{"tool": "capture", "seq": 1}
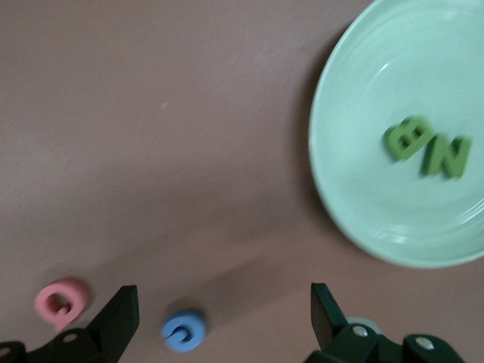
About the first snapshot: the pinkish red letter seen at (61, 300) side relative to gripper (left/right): Left.
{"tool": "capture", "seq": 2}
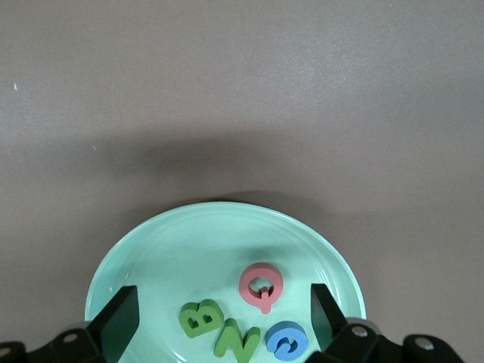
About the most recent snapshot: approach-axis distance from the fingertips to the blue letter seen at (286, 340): 5.6 cm.
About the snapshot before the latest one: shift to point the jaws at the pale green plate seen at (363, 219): Right by 10.0 cm, then up by 2.6 cm.
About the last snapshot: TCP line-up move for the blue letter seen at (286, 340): Right by 4.5 cm, then down by 7.1 cm.
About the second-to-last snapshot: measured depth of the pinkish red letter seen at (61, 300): 22.0 cm.
